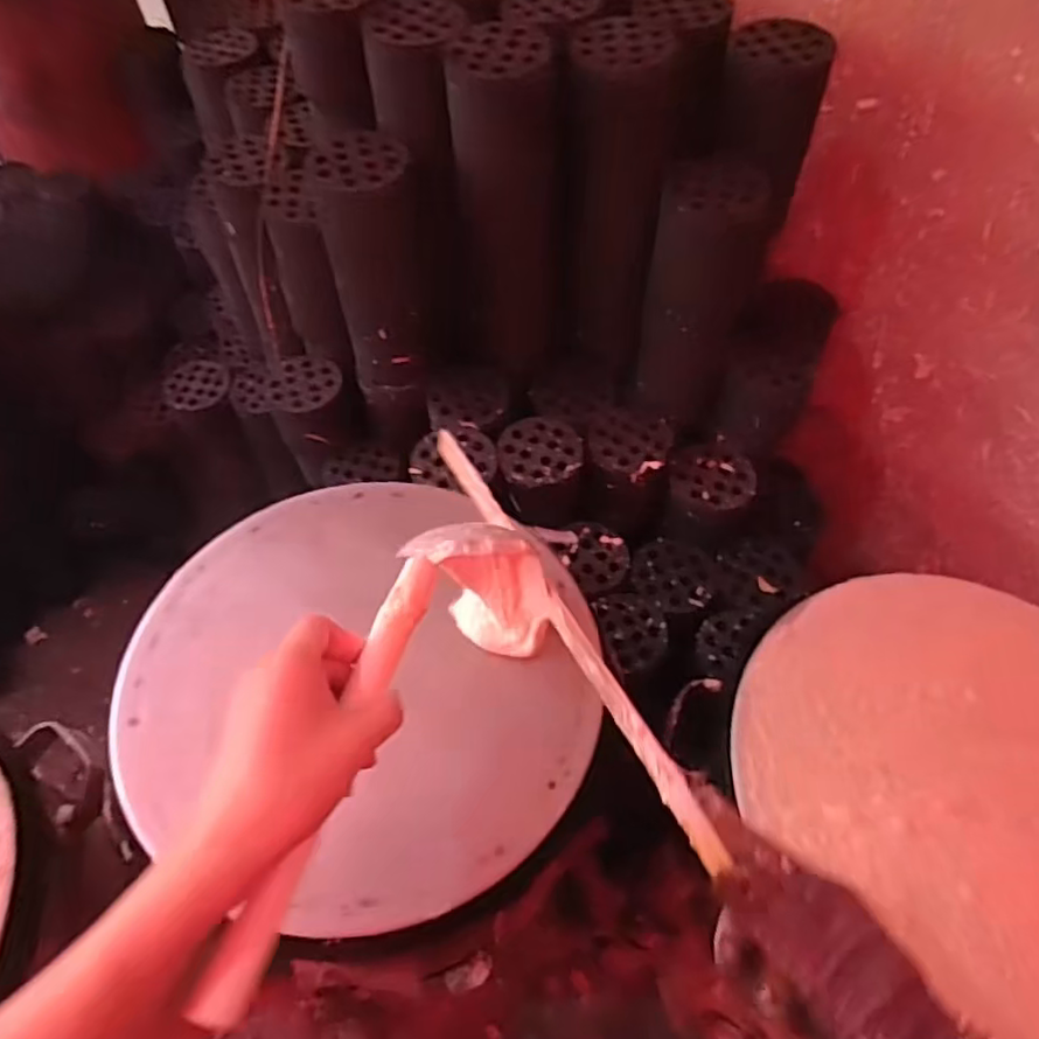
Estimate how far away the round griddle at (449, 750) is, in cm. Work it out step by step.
Edge pixels: (109, 711), (601, 711)
Real size ≈ 39.7 cm
Apparent size = 601 - 109 = 492 px
Focal length ≈ 740 px
Distance = focal length · real size / apparent size = 740 · 39.7 / 492 = 59.7 cm
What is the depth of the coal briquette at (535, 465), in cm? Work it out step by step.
Edge pixels: (540, 416), (540, 526)
Real size ≈ 13.4 cm
Apparent size = 526 - 416 = 110 px
Distance = focal length · real size / apparent size = 740 · 13.4 / 110 = 90.1 cm
